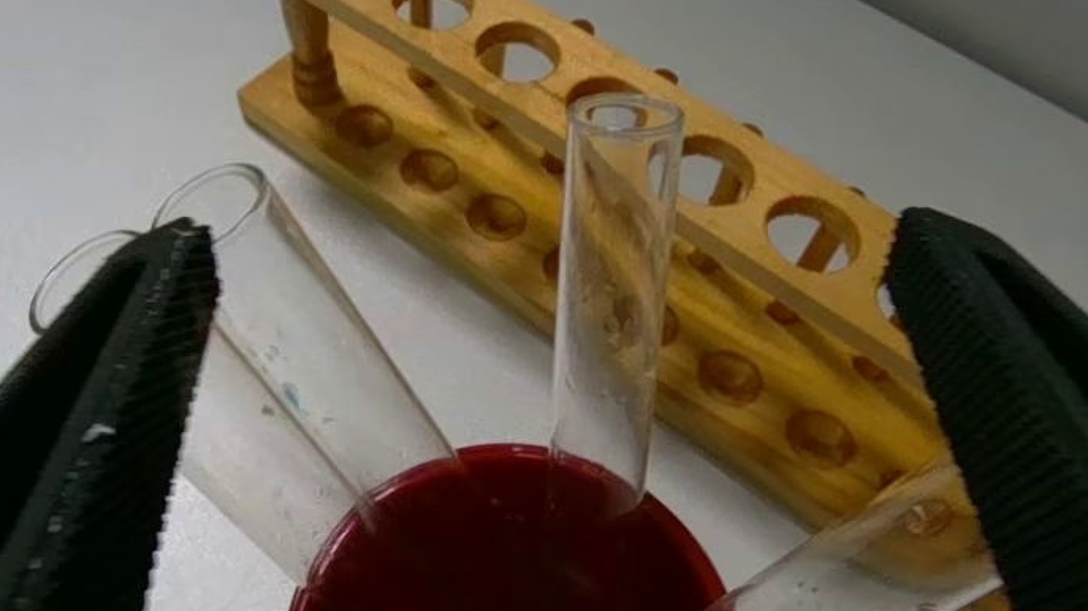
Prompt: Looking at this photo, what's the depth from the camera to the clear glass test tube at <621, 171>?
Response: 152mm.

